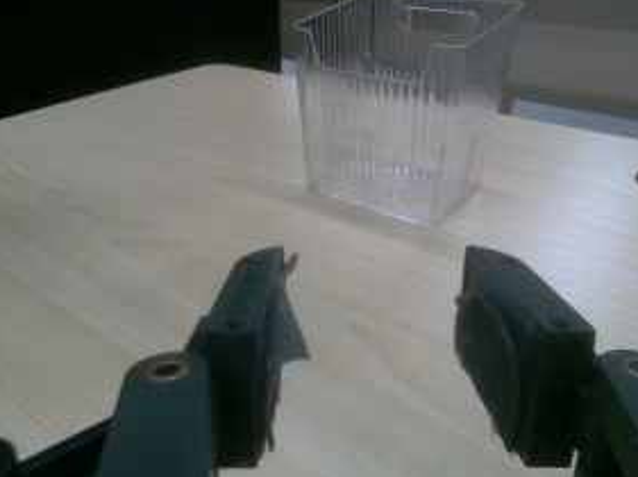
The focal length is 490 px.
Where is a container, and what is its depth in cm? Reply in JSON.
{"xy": [400, 53], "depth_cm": 34.0}
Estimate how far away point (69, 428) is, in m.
0.185
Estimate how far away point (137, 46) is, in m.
0.899
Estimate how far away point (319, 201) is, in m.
0.327
